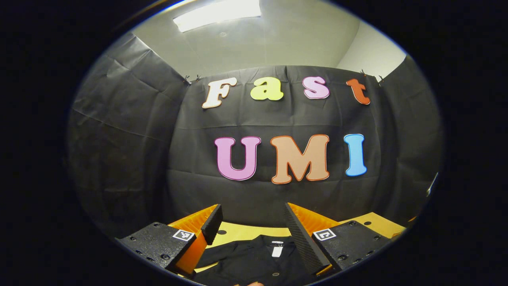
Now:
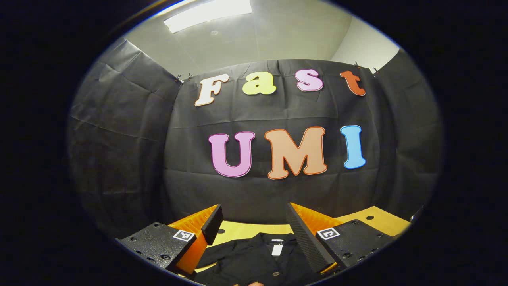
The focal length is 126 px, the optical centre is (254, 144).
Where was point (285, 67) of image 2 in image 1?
[293, 73]
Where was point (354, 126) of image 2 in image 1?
[357, 134]
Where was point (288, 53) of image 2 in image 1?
[295, 58]
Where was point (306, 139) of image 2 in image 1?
[311, 146]
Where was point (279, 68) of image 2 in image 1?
[287, 75]
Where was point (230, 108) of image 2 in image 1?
[237, 112]
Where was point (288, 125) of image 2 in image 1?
[293, 132]
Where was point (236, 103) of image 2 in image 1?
[244, 107]
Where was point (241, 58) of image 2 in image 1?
[249, 62]
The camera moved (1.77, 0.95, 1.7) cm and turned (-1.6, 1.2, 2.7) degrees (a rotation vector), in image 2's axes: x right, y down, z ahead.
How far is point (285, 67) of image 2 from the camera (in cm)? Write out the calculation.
Same point in image 1: (293, 73)
Lens distortion: too large to triangulate
Depth: about 73.4 cm
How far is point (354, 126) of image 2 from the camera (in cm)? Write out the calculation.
Same point in image 1: (357, 134)
Lens distortion: too large to triangulate
Depth: about 53.3 cm
